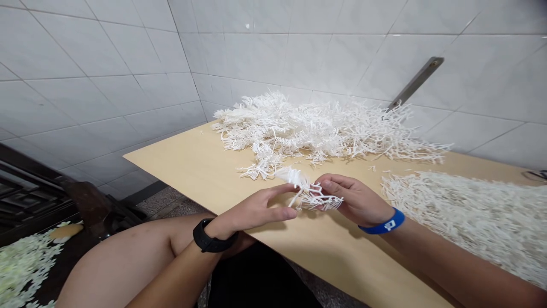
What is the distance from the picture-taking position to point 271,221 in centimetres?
17.3

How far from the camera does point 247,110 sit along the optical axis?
46.0 cm

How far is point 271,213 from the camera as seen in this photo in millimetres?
171

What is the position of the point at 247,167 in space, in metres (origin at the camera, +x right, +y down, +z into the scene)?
(-0.048, 0.038, 0.333)

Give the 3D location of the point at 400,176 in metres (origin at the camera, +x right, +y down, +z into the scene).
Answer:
(0.354, 0.071, 0.359)

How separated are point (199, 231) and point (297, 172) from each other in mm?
253

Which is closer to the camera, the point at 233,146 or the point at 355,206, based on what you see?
the point at 355,206

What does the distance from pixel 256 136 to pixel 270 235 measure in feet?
0.98

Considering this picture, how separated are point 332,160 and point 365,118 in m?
0.19

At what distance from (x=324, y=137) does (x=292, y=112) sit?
0.12m

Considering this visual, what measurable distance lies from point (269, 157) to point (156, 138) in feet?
2.89

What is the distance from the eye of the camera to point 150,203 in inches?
40.09

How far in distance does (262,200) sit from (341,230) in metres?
0.17

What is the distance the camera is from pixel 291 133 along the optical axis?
42.4 cm

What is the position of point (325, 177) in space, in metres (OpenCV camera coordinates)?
(0.092, 0.045, 0.213)

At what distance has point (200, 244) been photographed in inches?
7.36

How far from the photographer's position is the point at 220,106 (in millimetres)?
888

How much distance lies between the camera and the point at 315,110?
0.47m

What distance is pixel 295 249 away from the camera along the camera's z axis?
21.8 cm
